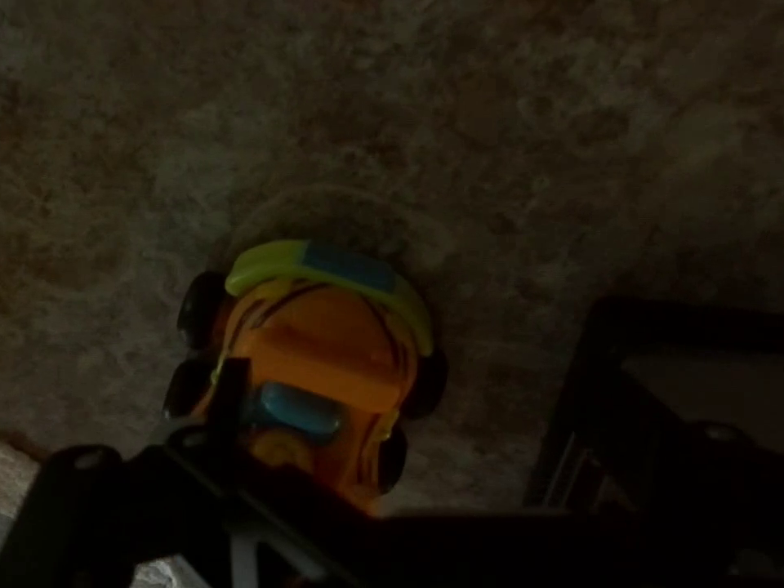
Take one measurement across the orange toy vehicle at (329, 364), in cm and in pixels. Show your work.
Physical span ≈ 9.5 cm
Opposite edges: (185, 298), (430, 411)
Span in pixels = sqrt((430 - 185)^2 + (411 - 298)^2) = 270 px
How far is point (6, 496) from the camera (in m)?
0.303
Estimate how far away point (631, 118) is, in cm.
18.4
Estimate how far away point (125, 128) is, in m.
0.208
